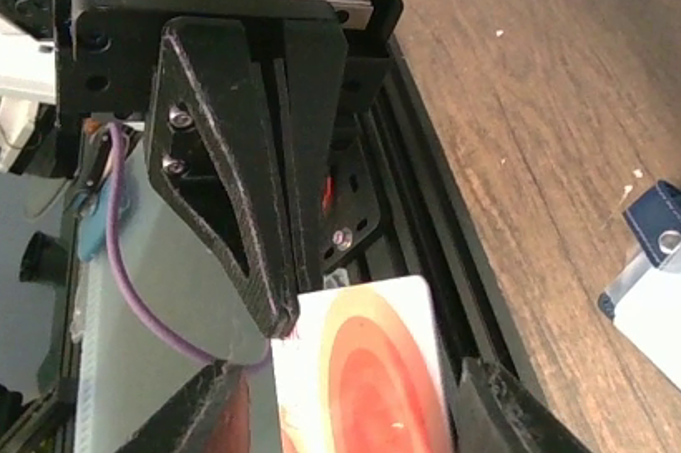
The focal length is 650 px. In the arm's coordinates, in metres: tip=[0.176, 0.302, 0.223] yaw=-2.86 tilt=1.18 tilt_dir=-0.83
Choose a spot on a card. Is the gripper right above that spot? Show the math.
Card: pixel (381, 414)
Spot straight below the gripper: (416, 410)
Offset right in the picture ≈ -0.013 m
Offset up in the picture ≈ 0.002 m
Picture right, in the arm's axes = (cos(yaw), sin(yaw)) = (cos(-2.86), sin(-2.86)) = (-0.961, -0.278)
Picture up, in the arm's axes = (-sin(yaw), cos(yaw)) = (0.278, -0.961)
Move = offset right × picture right + offset up × picture up = -0.013 × (-0.961, -0.278) + 0.002 × (0.278, -0.961) = (0.013, 0.002) m
Target = tip + move = (0.176, 0.302) + (0.013, 0.002) = (0.189, 0.304) m
Distance to move = √(0.013² + 0.002²) = 0.013 m
Lined up (within 0.02 m)? 0.013 < 0.02, so yes
